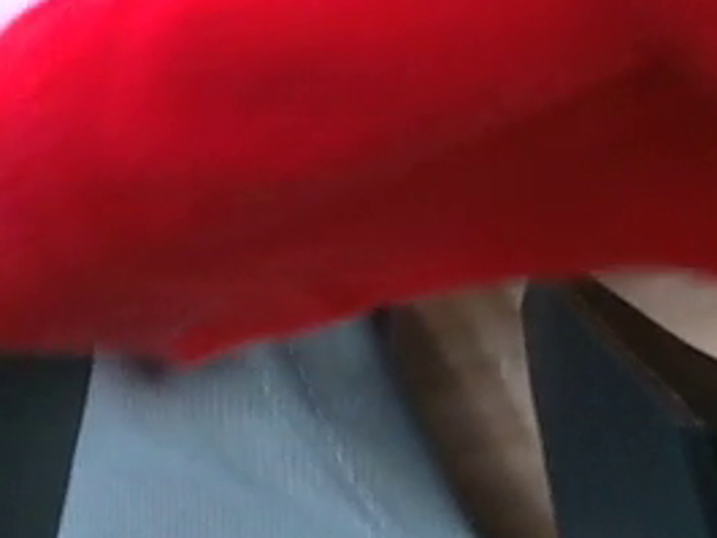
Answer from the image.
Q: distance from camera to point [591, 160] (inches)? A rough figure will do.
A: 3 in
Q: Point [409, 512] farther than point [55, 150] by (inches)? A rough figure will do.
A: 4 in
Q: What is the depth value of point [185, 279] (inches)? A rough figure will do.
A: 3 in
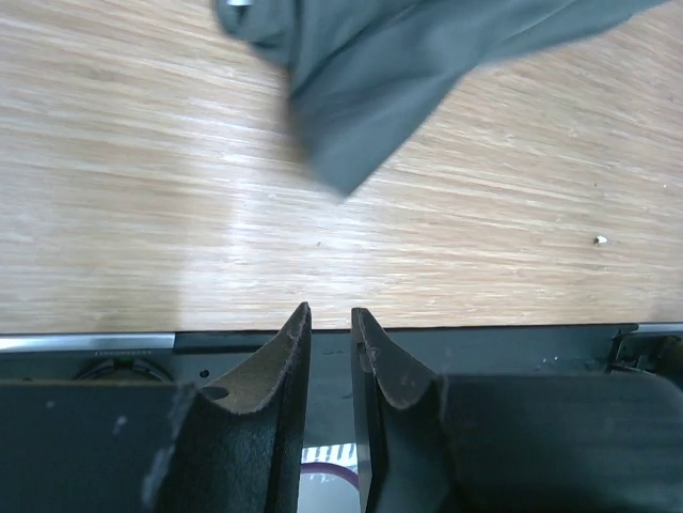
Q: distance from camera to point [154, 88] (inches)? A rough figure will do.
A: 9 in
Q: Point [305, 492] farther than point [229, 199] by (inches)? A rough figure will do.
A: 3 in
Q: What is the depth value of point [520, 181] (inches)? A rough figure will do.
A: 15 in
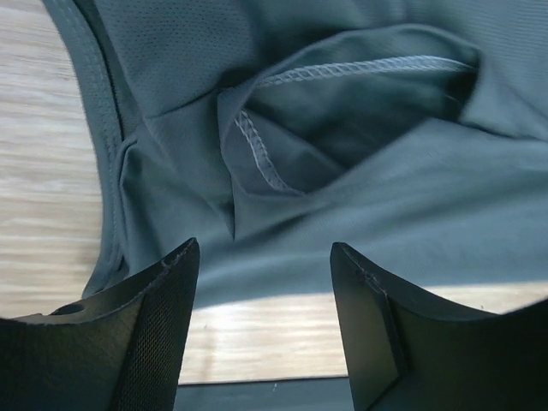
Q: distance from camera to point [258, 32] (inches)? A rough figure will do.
A: 5 in
Q: Point [292, 277] farther than point [286, 116] by (inches)? A rough figure will do.
A: 2 in
Q: What is the depth value of point [180, 350] (inches)? A rough figure will do.
A: 5 in
